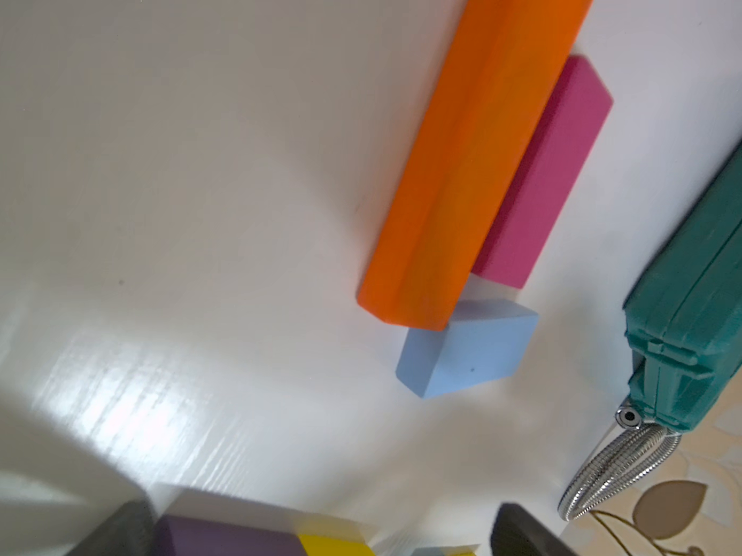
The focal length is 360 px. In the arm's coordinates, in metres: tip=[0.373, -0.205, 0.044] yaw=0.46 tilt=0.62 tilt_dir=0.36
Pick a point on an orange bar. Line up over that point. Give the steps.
Orange bar: pixel (465, 166)
Going straight down, the gripper lands at: (274, 452)
Gap right in the picture ~ 0.051 m
Gap up in the picture ~ 0.078 m
Picture right, in the arm's axes = (cos(yaw), sin(yaw)) = (cos(0.46), sin(0.46)) = (0.896, 0.444)
Picture up, in the arm's axes = (-sin(yaw), cos(yaw)) = (-0.444, 0.896)
Move = gap right * picture right + gap up * picture up = 0.051 * (0.896, 0.444) + 0.078 * (-0.444, 0.896) = (0.011, 0.093) m
New position = tip + move = (0.373, -0.205) + (0.011, 0.093) = (0.384, -0.112) m
Length of the move = sqrt(0.011**2 + 0.093**2) = 0.094 m
Already lined up (within 0.02 m)? 0.094 >= 0.02, so no
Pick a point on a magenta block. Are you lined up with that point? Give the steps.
Magenta block: pixel (543, 178)
Going straight down, the gripper lands at: (274, 452)
Gap right in the picture ~ 0.088 m
Gap up in the picture ~ 0.071 m
Picture right, in the arm's axes = (cos(yaw), sin(yaw)) = (cos(0.46), sin(0.46)) = (0.896, 0.444)
Picture up, in the arm's axes = (-sin(yaw), cos(yaw)) = (-0.444, 0.896)
Move = gap right * picture right + gap up * picture up = 0.088 * (0.896, 0.444) + 0.071 * (-0.444, 0.896) = (0.047, 0.103) m
New position = tip + move = (0.373, -0.205) + (0.047, 0.103) = (0.420, -0.102) m
Length of the move = sqrt(0.047**2 + 0.103**2) = 0.113 m
Lined up (within 0.02 m)? 0.113 >= 0.02, so no
